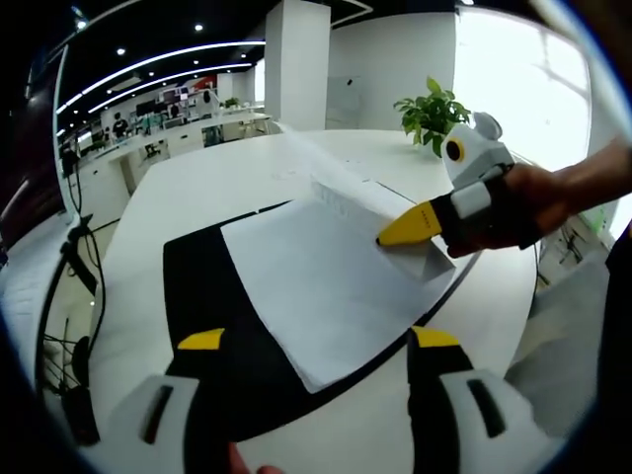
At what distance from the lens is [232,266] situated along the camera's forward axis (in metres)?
0.265

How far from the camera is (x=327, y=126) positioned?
135.78 inches

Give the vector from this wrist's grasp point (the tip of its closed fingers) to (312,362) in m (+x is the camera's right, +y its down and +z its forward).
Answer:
(-0.009, 0.058, 0.054)

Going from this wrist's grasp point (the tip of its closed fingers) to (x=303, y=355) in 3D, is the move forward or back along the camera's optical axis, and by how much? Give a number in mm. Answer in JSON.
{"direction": "forward", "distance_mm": 59}

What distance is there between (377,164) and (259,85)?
22.063ft

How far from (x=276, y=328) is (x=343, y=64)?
12.417 ft

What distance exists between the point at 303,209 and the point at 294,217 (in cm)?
2.8

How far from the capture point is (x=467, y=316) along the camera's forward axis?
0.670ft

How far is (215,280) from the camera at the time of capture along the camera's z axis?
0.242 metres

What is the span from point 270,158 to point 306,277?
0.511m

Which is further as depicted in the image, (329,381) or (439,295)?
(439,295)

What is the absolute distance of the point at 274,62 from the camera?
79.75 inches

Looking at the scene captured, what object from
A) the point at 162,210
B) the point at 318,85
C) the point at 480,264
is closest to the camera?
the point at 480,264

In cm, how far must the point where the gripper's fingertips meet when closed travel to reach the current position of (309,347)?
8.3

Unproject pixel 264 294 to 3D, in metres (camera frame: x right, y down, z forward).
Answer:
(-0.063, 0.067, 0.231)

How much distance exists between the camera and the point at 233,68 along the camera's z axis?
4.775m

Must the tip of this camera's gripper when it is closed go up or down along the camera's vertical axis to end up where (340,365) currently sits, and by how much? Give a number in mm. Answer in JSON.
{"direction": "down", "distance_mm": 61}

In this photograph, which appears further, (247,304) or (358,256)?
(358,256)

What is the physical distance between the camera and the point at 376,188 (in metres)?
0.462

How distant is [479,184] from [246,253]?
28.7cm

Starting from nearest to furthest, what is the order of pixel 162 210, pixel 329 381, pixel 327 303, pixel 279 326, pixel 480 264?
pixel 329 381
pixel 279 326
pixel 327 303
pixel 480 264
pixel 162 210

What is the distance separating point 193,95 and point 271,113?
279.4cm

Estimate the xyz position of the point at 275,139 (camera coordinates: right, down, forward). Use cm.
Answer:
(-20.1, -45.0, 87.1)

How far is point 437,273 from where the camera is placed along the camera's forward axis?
0.516 feet

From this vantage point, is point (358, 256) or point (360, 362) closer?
point (360, 362)

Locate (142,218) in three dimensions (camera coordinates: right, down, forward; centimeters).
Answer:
(-40.8, -4.3, 35.3)

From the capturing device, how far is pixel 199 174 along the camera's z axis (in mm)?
542
